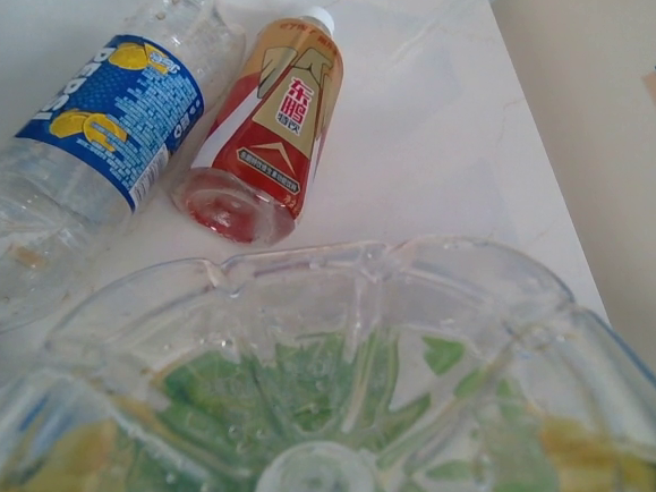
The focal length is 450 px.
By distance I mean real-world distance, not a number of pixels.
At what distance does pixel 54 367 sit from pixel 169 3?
190mm

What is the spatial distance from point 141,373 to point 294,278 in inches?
4.46

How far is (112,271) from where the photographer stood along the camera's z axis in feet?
0.765

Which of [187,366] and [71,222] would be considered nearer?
[71,222]

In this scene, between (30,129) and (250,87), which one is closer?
(30,129)

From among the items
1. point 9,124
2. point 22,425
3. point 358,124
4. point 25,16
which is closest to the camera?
point 22,425

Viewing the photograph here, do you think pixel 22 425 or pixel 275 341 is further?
pixel 275 341

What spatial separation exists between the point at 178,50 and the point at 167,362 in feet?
0.527

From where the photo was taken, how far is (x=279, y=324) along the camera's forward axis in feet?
0.906

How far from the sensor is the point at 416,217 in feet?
1.271

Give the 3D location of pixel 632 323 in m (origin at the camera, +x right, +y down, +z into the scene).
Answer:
(0.409, 0.104, 0.584)

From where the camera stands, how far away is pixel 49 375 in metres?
0.199

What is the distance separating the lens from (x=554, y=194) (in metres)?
0.552

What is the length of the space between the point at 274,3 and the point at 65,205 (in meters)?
0.264

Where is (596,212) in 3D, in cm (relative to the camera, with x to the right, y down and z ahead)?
(36.8, -4.6, 60.0)

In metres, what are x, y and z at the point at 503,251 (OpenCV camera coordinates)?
(0.178, 0.005, 0.447)

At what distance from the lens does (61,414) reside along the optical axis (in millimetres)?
185

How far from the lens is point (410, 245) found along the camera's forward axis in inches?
14.64

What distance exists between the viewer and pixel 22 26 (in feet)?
0.798

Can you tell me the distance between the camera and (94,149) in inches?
7.41

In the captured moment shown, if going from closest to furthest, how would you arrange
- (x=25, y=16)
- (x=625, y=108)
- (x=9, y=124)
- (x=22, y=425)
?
(x=22, y=425), (x=9, y=124), (x=25, y=16), (x=625, y=108)

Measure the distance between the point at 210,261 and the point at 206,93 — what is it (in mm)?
95

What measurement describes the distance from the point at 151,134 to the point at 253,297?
0.371 ft
